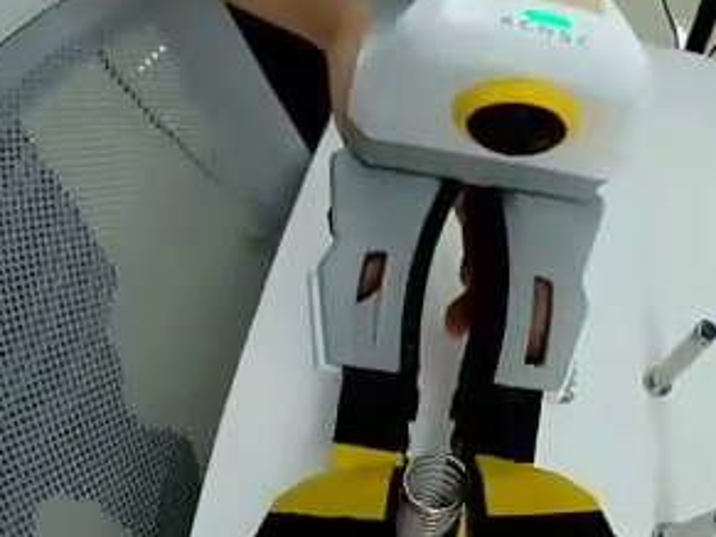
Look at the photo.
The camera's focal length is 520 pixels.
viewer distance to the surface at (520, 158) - 12.3 cm
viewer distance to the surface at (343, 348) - 14.5 cm
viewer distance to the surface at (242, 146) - 31.1 cm
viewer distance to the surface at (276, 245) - 33.4 cm
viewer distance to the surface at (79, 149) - 21.8 cm
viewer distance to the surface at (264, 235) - 32.6 cm
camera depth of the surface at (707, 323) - 19.3 cm
